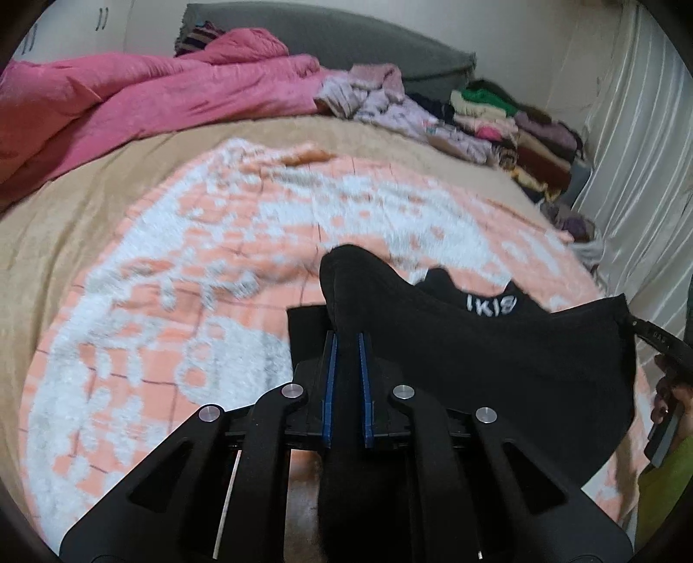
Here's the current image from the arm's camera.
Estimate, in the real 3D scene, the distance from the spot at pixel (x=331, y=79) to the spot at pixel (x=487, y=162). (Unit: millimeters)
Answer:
approx 647 mm
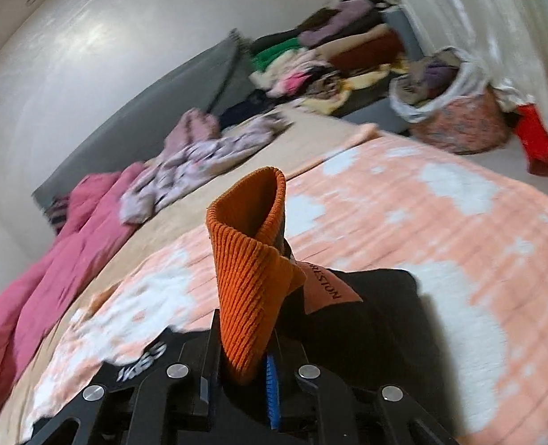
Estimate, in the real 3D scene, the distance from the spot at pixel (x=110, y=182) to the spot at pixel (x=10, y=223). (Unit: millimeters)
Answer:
approx 1693 mm
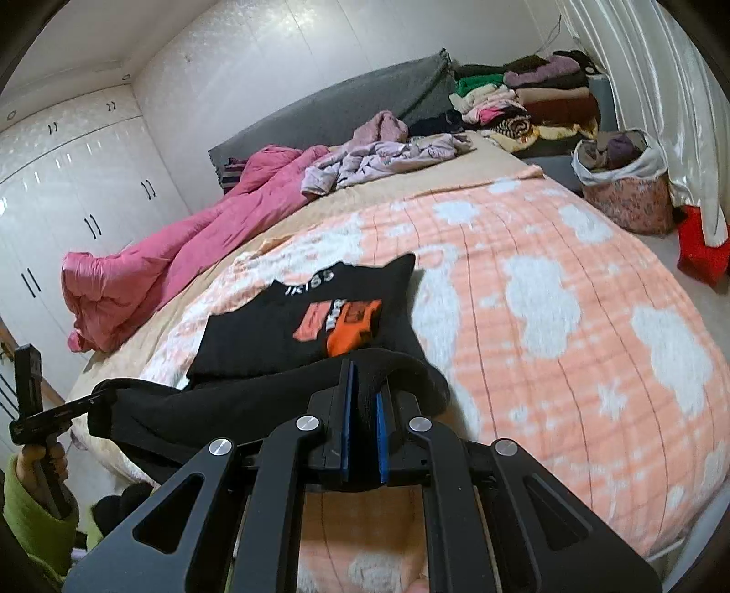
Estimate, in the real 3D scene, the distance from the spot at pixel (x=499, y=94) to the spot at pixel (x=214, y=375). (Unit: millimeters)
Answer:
approx 1824 mm
